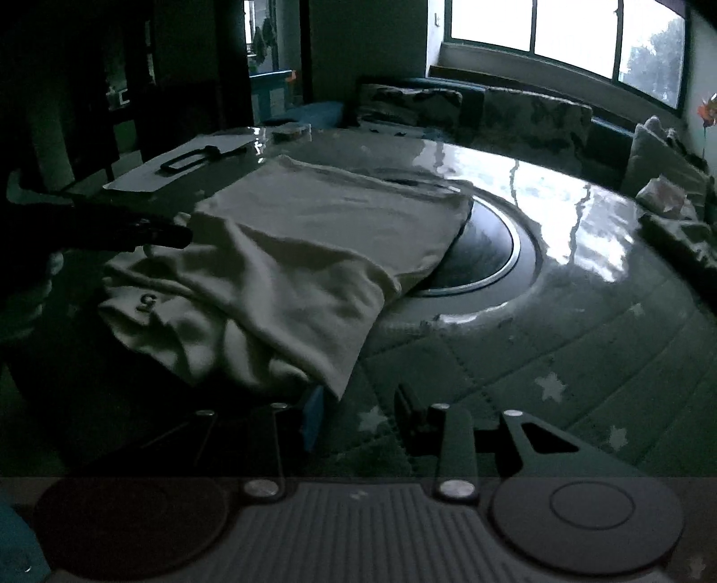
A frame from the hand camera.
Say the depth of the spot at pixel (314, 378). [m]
0.17 m

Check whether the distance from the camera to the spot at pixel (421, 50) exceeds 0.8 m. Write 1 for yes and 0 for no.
1

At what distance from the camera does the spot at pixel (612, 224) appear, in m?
0.36 m

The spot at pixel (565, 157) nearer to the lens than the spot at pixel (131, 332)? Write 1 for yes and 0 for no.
0

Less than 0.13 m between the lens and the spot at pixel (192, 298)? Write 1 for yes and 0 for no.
0

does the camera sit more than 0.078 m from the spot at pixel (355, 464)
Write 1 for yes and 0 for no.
1

